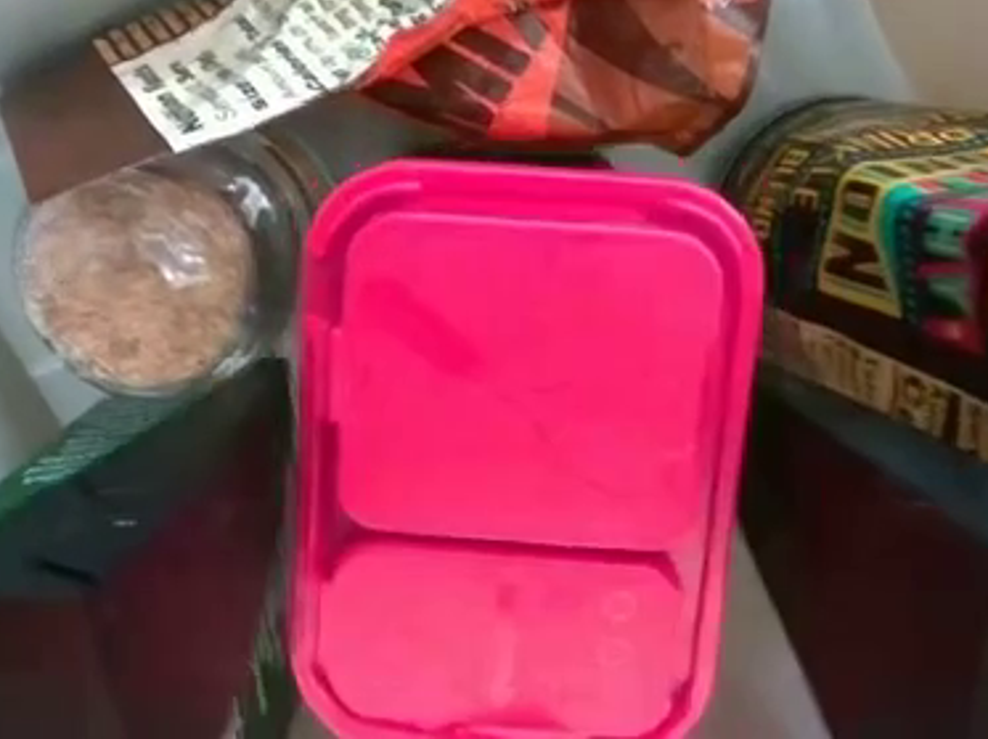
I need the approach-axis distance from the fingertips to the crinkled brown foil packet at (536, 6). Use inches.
1.3
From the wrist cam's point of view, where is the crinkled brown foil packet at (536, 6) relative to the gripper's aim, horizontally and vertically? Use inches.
right by 0.1, up by 1.8
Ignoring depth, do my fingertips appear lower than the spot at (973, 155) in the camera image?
yes
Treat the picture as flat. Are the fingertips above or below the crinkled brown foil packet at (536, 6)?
below
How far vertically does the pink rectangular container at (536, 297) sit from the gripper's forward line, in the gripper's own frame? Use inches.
up by 0.9
